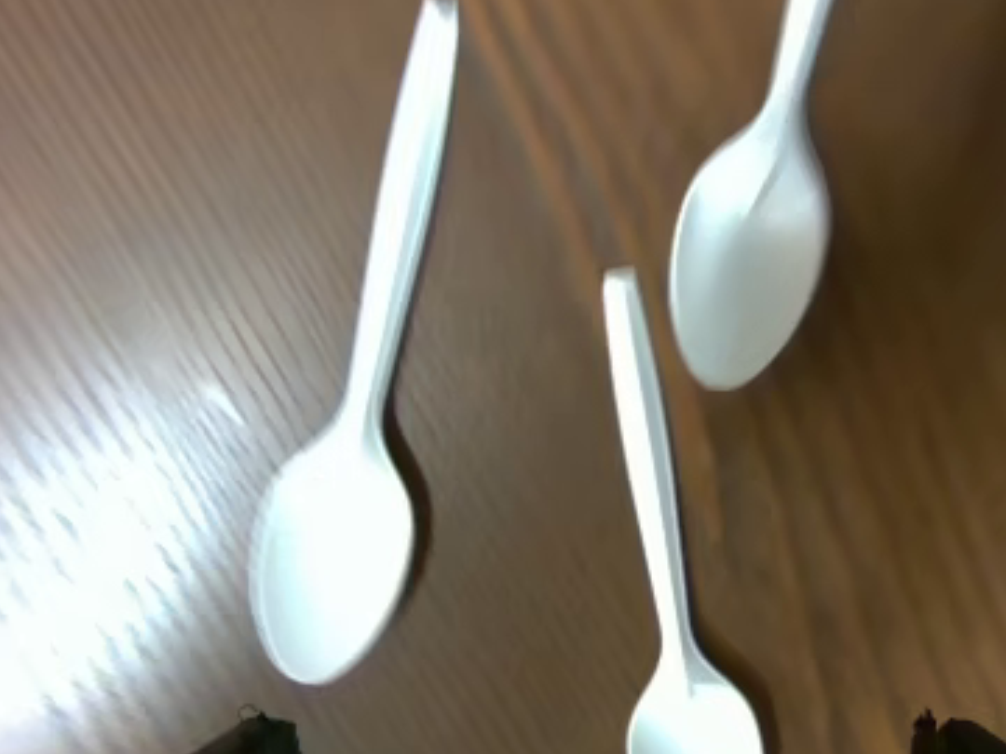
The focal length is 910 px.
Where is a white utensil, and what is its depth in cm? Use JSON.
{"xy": [333, 518], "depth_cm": 22.9}
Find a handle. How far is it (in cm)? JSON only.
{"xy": [627, 322], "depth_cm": 23.3}
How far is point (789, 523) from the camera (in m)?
0.250
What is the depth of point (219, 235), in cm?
22.1
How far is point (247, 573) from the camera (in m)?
0.240
